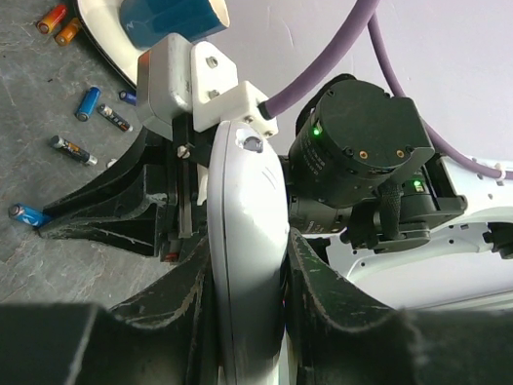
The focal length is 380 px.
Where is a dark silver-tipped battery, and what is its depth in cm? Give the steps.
Pixel: (61, 144)
Edge pixels: (51, 138), (96, 163)
Apparent span = sqrt((96 - 51)**2 + (163 - 138)**2) = 51 px
Real span ~ 4.3 cm
Depth = focal length * real span / apparent span = 380 * 4.3 / 51 = 32.0 cm
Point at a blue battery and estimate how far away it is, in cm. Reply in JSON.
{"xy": [90, 100], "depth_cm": 34.8}
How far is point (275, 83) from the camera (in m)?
0.819
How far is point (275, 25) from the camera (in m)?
0.803
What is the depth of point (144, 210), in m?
0.217
